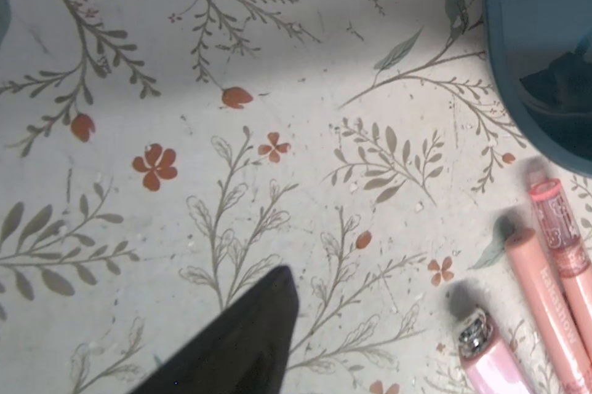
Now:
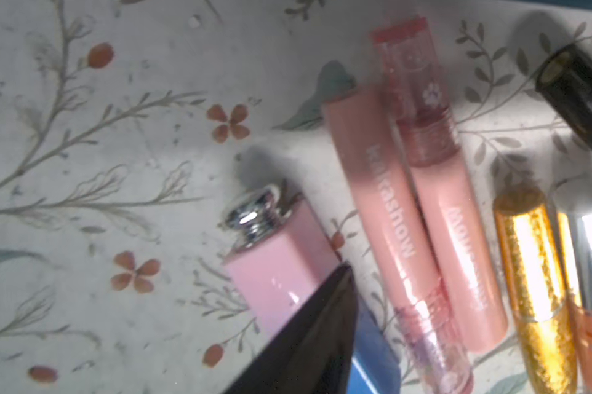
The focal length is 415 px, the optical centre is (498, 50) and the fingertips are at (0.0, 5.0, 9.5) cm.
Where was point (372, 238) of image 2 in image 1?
[545, 335]
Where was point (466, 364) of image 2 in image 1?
out of view
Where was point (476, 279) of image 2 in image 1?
out of view
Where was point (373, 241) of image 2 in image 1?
[545, 337]
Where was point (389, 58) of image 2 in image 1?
[541, 208]
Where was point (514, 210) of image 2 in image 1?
out of view
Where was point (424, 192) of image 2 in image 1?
[573, 295]
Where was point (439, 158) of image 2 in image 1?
[582, 269]
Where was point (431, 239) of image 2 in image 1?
[580, 329]
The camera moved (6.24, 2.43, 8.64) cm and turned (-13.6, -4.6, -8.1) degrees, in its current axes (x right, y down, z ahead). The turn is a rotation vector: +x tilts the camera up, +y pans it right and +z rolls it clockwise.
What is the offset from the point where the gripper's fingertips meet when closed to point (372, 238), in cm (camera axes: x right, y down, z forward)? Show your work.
In image 1: (545, 335)
Lens distortion: small
Without the rotation = (545, 335) rotated by (13.6, 4.6, 8.1) degrees = (542, 215)
Parallax in x = 542 - 372 = 170 px
Pixels from centre = 542 - 498 = 44 px
Depth = (focal length * move right - pixels from centre * move ahead) / parallax = (415 * 6.24 - 44 * 8.64) / 170 = (2589.6 - 380.16) / 170 = 2209.44 / 170 = 13.0 cm
Right of the camera ~ -3.9 cm
Down from the camera ~ 5.5 cm
From the fingertips = (right, down, depth) - fingertips = (-3.9, 5.5, 13.0) - (0.0, 5.0, 9.5) = (-3.9, 0.5, 3.5) cm
Would the fingertips close on that exact spot? no
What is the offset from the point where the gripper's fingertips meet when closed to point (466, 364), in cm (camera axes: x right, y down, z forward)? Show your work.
In image 1: out of view, so can't triangulate
Depth ~ 14.1 cm
Right of the camera ~ -1.1 cm
Down from the camera ~ 10.0 cm
From the fingertips = (right, down, depth) - fingertips = (-1.1, 10.0, 14.1) - (0.0, 5.0, 9.5) = (-1.1, 5.0, 4.6) cm
Would the fingertips close on that exact spot? no
